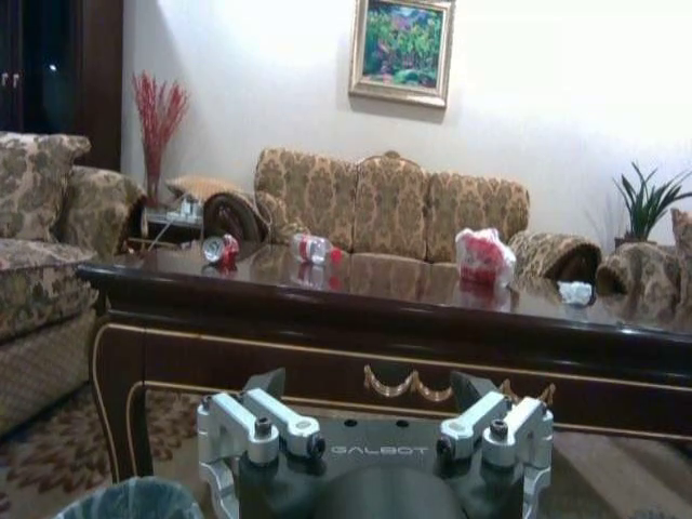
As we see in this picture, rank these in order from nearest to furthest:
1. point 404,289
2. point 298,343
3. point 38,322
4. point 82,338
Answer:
1. point 298,343
2. point 404,289
3. point 38,322
4. point 82,338

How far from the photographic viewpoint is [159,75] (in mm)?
2806

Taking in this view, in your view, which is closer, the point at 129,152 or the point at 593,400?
the point at 593,400

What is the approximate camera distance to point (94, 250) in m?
1.378

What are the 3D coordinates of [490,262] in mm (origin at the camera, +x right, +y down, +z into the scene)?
(465, -1, 1170)

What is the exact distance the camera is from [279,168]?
2.569 m

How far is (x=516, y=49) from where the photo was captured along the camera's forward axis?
9.340ft

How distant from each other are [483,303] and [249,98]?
2.520 metres

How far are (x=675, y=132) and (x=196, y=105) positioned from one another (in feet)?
13.018

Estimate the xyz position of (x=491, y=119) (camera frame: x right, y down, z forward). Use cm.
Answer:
(115.6, -88.3, 288.4)

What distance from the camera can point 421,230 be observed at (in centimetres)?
259.0

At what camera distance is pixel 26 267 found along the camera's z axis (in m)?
1.030

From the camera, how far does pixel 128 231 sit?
152.1cm

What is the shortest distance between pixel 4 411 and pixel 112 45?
7.759ft

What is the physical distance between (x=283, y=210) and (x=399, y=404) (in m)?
1.593

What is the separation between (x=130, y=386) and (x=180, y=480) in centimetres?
36.9

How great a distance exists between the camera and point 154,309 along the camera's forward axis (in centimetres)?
78.9

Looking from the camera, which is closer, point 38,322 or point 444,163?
point 38,322

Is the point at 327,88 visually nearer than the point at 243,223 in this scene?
No

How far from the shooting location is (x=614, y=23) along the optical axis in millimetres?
2851

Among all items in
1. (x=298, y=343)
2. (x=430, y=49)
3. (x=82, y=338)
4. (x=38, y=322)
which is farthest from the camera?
(x=430, y=49)

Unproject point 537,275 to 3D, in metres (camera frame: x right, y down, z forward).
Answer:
(1.087, 0.056, 2.035)

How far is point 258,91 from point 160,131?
0.786m
